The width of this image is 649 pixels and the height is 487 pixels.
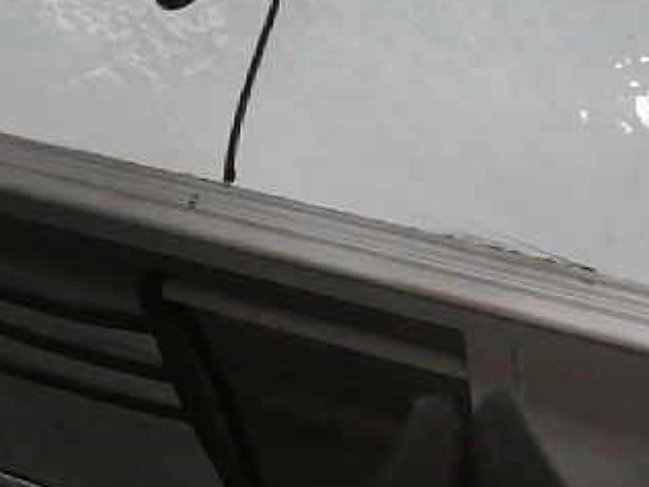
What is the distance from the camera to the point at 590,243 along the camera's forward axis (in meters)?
0.287

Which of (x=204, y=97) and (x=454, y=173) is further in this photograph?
(x=204, y=97)

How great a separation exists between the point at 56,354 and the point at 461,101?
33.3cm

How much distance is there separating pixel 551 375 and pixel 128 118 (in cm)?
18.6

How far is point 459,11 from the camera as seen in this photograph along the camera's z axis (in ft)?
0.957

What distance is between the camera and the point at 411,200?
309 millimetres

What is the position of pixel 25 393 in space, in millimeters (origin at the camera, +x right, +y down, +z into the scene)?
(-171, 86, 623)

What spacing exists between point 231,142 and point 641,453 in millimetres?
219

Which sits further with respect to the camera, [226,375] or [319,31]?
[226,375]

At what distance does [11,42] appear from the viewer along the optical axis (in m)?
0.363

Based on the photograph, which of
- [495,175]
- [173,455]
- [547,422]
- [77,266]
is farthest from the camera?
[173,455]

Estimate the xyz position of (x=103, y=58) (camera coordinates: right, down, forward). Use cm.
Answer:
(-7.3, -6.2, 34.8)

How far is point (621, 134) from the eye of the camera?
0.277m

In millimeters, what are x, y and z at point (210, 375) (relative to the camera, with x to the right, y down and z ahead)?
(-57, 67, 535)

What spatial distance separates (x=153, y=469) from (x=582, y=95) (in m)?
0.438

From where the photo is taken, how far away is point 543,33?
0.282 meters

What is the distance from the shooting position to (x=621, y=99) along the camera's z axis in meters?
0.275

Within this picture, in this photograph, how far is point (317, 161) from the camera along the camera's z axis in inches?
12.61

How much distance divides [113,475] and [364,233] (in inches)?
16.42

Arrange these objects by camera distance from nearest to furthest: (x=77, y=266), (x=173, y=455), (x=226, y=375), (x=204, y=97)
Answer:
(x=204, y=97) → (x=77, y=266) → (x=226, y=375) → (x=173, y=455)

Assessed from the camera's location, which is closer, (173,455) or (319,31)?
(319,31)

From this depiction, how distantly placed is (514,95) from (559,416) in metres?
0.178

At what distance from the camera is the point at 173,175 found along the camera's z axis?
344 mm
